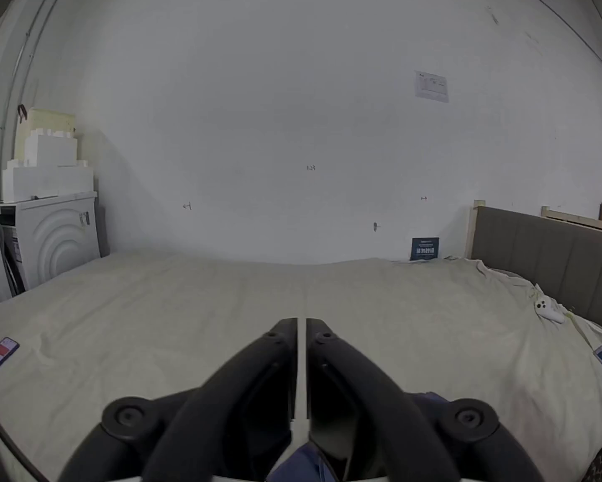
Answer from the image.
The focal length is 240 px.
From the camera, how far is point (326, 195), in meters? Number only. 1.145
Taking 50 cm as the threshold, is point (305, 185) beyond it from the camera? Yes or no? yes
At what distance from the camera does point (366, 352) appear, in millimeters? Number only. 518
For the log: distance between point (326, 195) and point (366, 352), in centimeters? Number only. 79.7
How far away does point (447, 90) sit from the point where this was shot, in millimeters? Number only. 998
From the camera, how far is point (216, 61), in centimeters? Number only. 95.4
